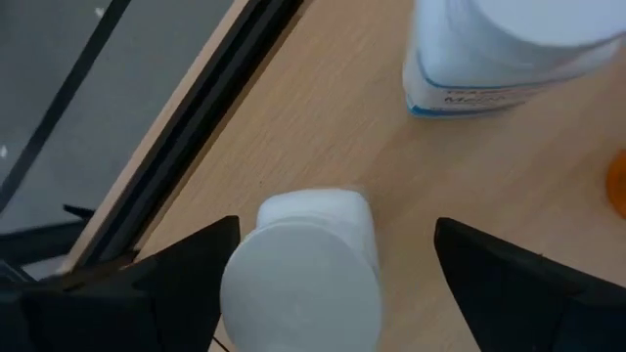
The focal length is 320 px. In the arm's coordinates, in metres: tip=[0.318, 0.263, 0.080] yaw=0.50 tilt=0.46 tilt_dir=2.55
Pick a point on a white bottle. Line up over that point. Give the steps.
White bottle: at (308, 264)
Spot straight below the gripper: (344, 234)
Gap right in the image ~ -0.002 m
Gap up in the image ~ -0.002 m
Image right, in the arm's axes = (cos(yaw), sin(yaw)) = (cos(0.50), sin(0.50)) = (0.878, 0.479)
Image up, in the arm's axes = (-sin(yaw), cos(yaw)) = (-0.479, 0.878)
Move = gap right * image right + gap up * image up = -0.002 * (0.878, 0.479) + (-0.002) * (-0.479, 0.878) = (-0.001, -0.003) m
New position = tip + move = (0.318, 0.263) + (-0.001, -0.003) = (0.317, 0.260) m
Distance to move = sqrt((-0.001)**2 + (-0.003)**2) = 0.003 m
Lined up before the move (within 0.02 m)? 0.003 < 0.02, so yes
